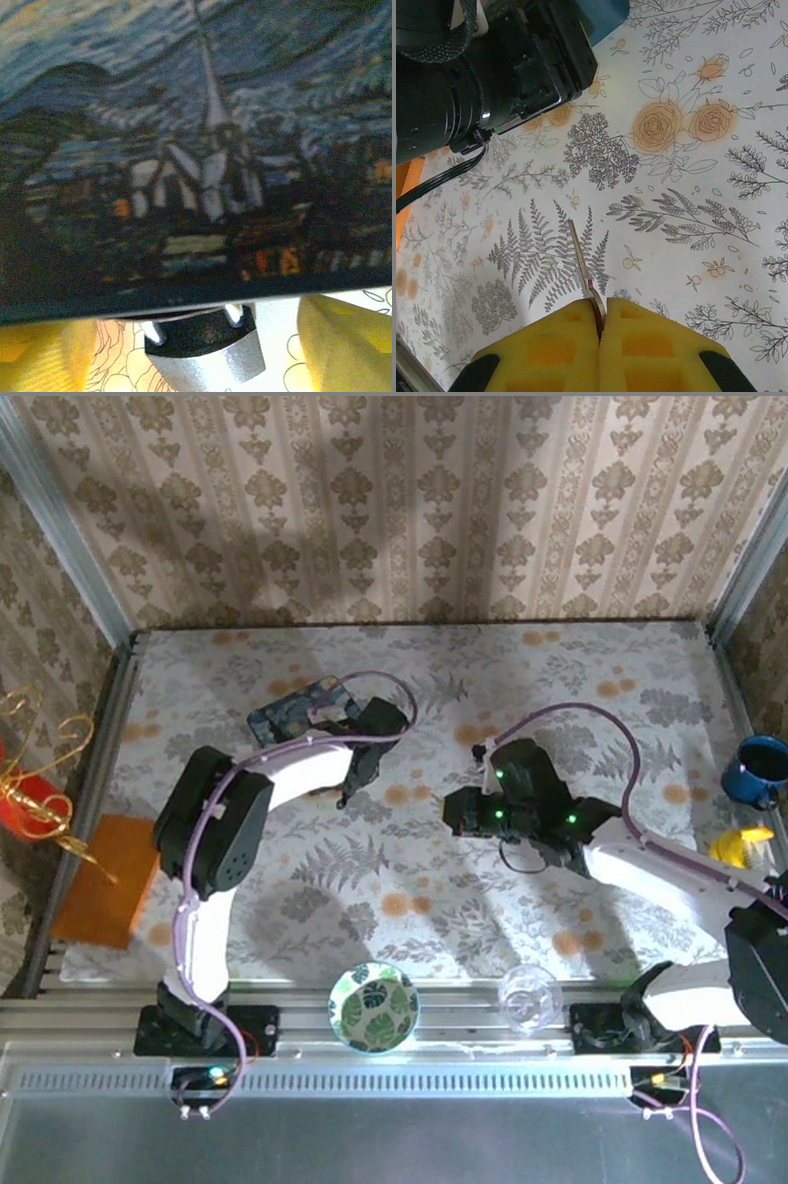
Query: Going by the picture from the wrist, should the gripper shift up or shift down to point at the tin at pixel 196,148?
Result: To line up on the tin at pixel 196,148, the camera view shows the gripper should go up.
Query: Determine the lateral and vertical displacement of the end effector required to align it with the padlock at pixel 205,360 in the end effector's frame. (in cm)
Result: The gripper is lined up with the padlock at pixel 205,360 once it moves 0.2 cm to the right and 0.5 cm down.
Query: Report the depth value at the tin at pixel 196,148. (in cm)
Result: The tin at pixel 196,148 is at a depth of 4.6 cm.
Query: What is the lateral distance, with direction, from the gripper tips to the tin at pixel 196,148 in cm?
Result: Measured left/right from the fingertips, the tin at pixel 196,148 sits 0.1 cm to the left.
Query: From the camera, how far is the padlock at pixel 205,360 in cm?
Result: Measured from the camera, the padlock at pixel 205,360 is 8.5 cm away.
